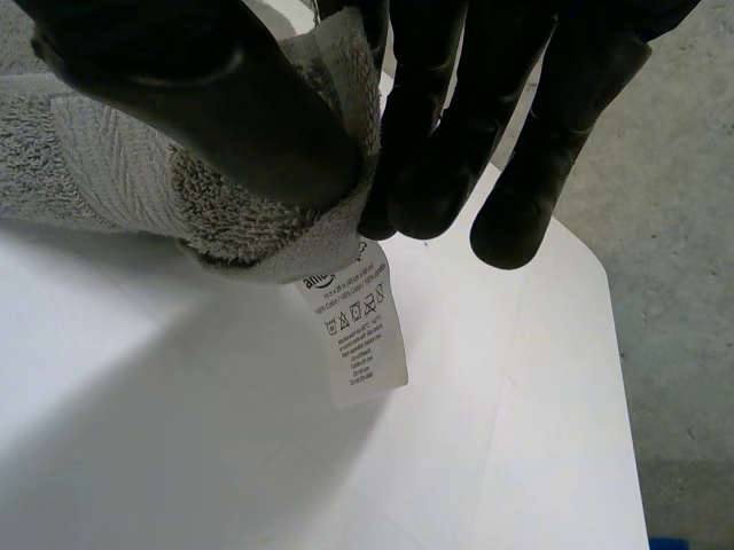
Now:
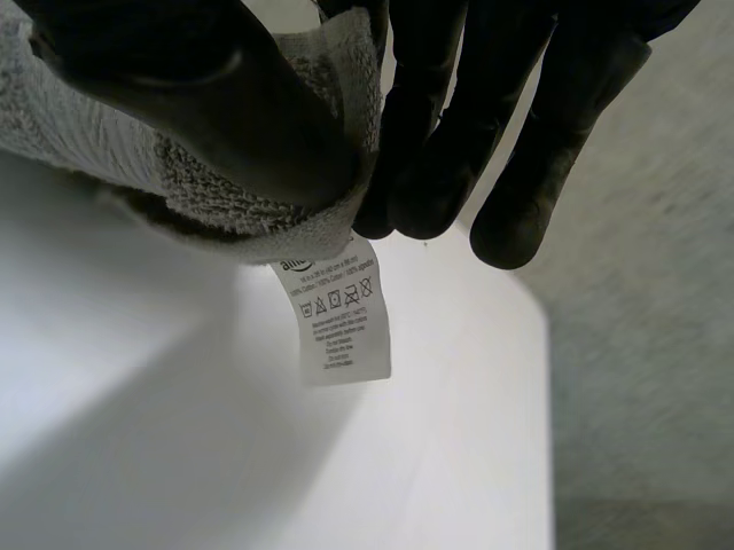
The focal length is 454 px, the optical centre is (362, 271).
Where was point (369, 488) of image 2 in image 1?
[447, 443]
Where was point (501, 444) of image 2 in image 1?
[577, 397]
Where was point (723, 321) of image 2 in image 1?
out of view
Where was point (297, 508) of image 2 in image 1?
[374, 463]
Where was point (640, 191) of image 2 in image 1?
[712, 122]
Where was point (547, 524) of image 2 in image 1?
[634, 481]
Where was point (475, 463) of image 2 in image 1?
[553, 417]
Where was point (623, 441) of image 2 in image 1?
[693, 399]
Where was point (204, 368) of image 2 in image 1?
[261, 316]
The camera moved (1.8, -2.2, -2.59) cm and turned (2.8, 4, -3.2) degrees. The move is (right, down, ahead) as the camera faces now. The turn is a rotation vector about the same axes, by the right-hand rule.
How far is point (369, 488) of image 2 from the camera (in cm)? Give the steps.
Same point in image 1: (447, 443)
Lens distortion: small
With the camera's turn undone = (447, 443) rotated by (-2.8, -4, 3.2) degrees = (406, 471)
Parallax in x = 406 - 369 = 37 px
Pixels from centre = 406 - 362 = 44 px
Depth = (focal length * move right - pixels from centre * move ahead) / parallax = (454 * 1.8 - 44 * (-2.59)) / 37 = (817.2 - (-113.96)) / 37 = 931.16 / 37 = 25.2 cm
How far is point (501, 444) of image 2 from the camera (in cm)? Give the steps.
Same point in image 1: (577, 397)
Lens distortion: small
With the camera's turn undone = (577, 397) rotated by (-2.8, -4, 3.2) degrees = (535, 428)
Parallax in x = 535 - 501 = 34 px
Pixels from centre = 535 - 362 = 173 px
Depth = (focal length * move right - pixels from centre * move ahead) / parallax = (454 * 1.8 - 173 * (-2.59)) / 34 = (817.2 - (-448.07)) / 34 = 1265.27 / 34 = 37.2 cm
